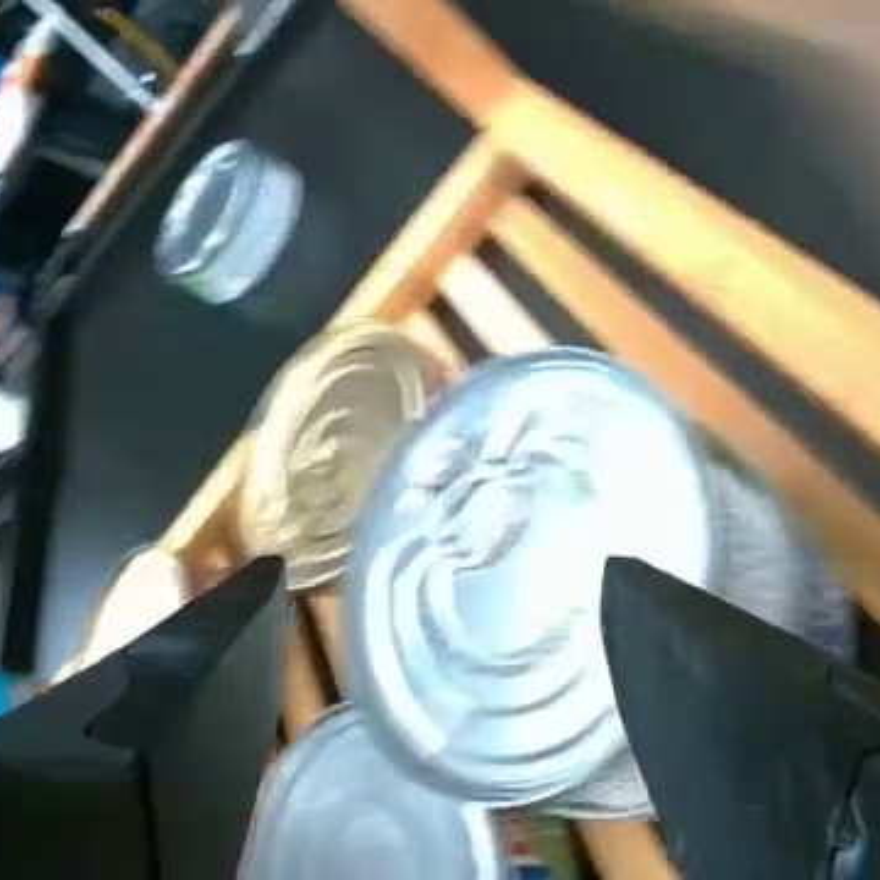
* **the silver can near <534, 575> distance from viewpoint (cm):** 14
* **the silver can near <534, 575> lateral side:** right
